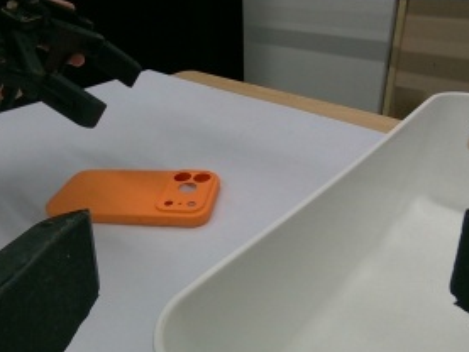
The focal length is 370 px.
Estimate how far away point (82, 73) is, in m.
1.242
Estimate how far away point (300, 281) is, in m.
0.190
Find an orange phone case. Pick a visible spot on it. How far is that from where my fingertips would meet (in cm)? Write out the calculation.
Where the fingertips would meet: pixel (268, 219), depth ~ 11.2 cm
Orange phone case: pixel (129, 197), depth ~ 33.1 cm
Ahead = object depth - fingertip depth = 33.1 - 11.2 = 21.9 cm
Right of the fingertips ~ -10.8 cm
Down from the fingertips ~ -0.7 cm
Total distance = sqrt(ahead**2 + right**2 + down**2) = sqrt(21.9**2 + (-10.8)**2 + (-0.7)**2) = 24.4 cm
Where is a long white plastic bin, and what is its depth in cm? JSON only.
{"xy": [320, 319], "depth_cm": 21.9}
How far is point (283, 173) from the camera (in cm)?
37.1
